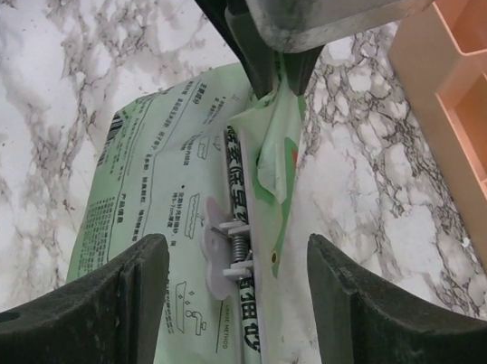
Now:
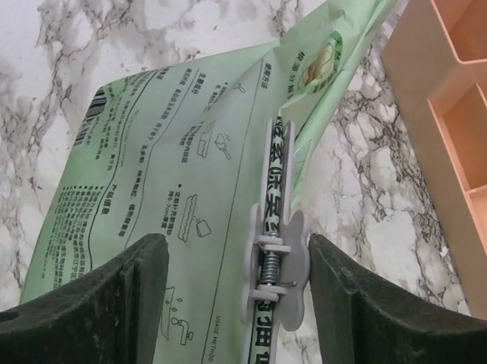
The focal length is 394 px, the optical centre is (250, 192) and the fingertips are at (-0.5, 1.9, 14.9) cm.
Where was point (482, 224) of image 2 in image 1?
out of view
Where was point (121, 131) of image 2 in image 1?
[130, 145]
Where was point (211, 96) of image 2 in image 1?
[211, 108]
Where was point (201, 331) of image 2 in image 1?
[213, 320]
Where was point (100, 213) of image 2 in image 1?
[116, 222]
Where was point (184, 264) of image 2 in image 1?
[193, 259]
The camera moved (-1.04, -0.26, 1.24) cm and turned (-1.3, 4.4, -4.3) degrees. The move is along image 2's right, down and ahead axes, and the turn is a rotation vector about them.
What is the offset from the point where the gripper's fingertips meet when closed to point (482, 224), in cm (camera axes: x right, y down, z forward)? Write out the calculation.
In image 1: out of view, so can't triangulate
Estimated depth ≈ 29.8 cm
Right of the camera ≈ 17.8 cm
Down from the camera ≈ 2.4 cm
Offset = (right, down, depth) - fingertips = (17.8, 2.4, 29.8) - (-0.5, 1.9, 14.9) = (18.3, 0.5, 14.9) cm
Would closing now pinch that exact spot? no
